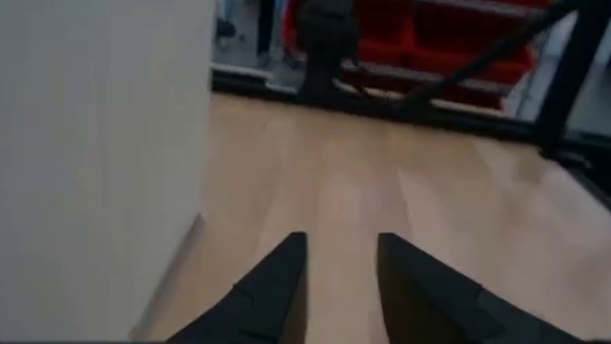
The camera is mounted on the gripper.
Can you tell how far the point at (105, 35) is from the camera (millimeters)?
161 mm
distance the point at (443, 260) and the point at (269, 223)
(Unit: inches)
6.0 in
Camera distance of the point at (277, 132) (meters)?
0.590 m
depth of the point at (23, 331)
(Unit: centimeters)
13.8 cm
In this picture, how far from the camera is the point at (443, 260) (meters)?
0.369 m
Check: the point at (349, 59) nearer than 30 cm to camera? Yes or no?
no
